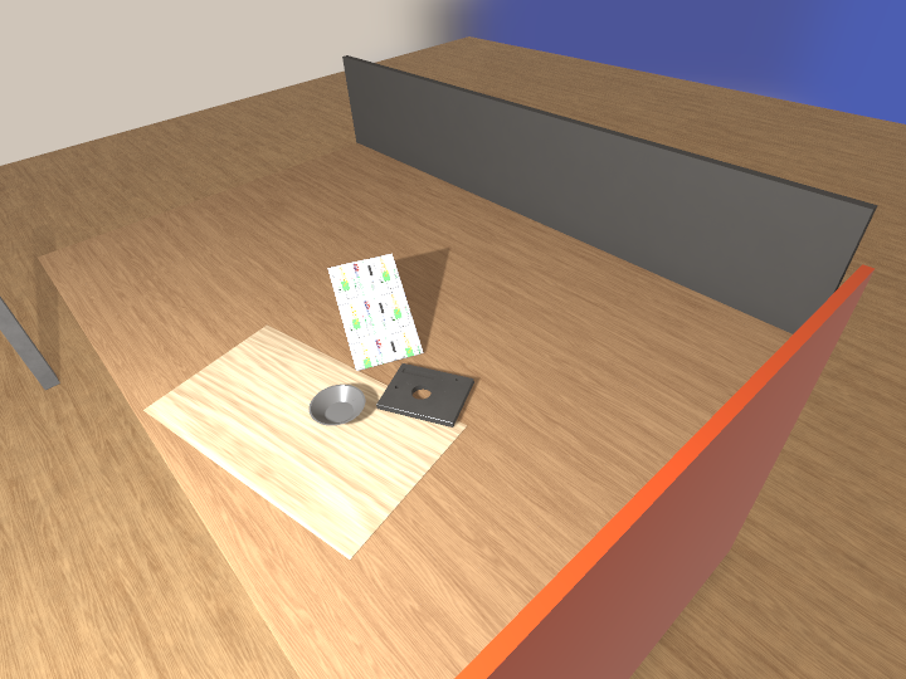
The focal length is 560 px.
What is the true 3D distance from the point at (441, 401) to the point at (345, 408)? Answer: Approx. 17 cm.
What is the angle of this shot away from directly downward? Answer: Approx. 50 degrees.
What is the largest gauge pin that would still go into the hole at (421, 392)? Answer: Approx. 4 cm.
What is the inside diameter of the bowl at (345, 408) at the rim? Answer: Approx. 9 cm.
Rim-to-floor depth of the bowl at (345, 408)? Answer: Approx. 2 cm.
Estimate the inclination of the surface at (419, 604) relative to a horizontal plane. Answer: Approx. 0 degrees.
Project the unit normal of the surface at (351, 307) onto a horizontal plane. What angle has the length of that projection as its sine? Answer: Approx. 33 degrees.
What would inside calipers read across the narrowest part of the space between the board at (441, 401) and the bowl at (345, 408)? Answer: Approx. 2 cm.
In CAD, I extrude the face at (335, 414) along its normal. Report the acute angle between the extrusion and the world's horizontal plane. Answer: Approx. 89 degrees.
